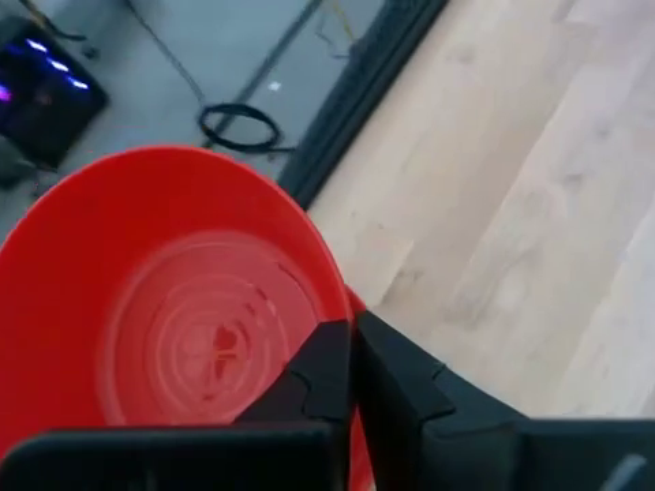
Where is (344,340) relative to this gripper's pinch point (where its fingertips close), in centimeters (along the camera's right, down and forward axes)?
(-0.1, -0.1, -2.2)

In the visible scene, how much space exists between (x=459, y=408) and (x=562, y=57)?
0.456m

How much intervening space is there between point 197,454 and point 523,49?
1.629ft

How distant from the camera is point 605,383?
301mm

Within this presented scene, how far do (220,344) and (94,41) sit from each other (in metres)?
2.861

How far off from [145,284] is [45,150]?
2322 millimetres

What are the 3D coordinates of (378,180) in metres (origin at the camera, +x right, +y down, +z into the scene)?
(0.048, -0.062, 0.428)

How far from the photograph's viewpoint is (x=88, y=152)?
2.036m

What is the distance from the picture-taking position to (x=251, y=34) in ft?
6.514

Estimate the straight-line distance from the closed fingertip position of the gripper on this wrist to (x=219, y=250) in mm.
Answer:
56

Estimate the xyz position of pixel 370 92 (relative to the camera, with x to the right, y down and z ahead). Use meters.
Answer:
(0.043, -0.157, 0.455)

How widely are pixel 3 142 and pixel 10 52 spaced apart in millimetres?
574

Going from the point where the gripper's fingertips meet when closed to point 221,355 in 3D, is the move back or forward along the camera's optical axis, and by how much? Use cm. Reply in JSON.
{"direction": "forward", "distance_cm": 3.2}

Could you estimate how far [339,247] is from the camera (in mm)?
410

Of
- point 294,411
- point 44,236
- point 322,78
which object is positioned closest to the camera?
point 294,411

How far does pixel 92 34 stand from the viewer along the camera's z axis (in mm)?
2400

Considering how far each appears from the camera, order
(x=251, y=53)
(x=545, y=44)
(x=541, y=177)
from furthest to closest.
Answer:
1. (x=251, y=53)
2. (x=545, y=44)
3. (x=541, y=177)

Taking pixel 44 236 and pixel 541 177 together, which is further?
pixel 541 177

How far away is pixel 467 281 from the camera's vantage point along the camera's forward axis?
0.359 m

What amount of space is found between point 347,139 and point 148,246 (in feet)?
1.097

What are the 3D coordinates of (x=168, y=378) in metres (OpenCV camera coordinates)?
(-0.053, 0.044, 0.144)

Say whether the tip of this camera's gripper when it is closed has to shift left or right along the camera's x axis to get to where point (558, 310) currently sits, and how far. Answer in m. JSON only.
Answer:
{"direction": "right", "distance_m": 0.164}

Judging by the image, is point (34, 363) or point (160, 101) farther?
point (160, 101)

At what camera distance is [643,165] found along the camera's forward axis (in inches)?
13.96

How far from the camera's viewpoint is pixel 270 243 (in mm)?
140

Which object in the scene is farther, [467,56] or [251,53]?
[251,53]

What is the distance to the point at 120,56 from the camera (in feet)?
7.559
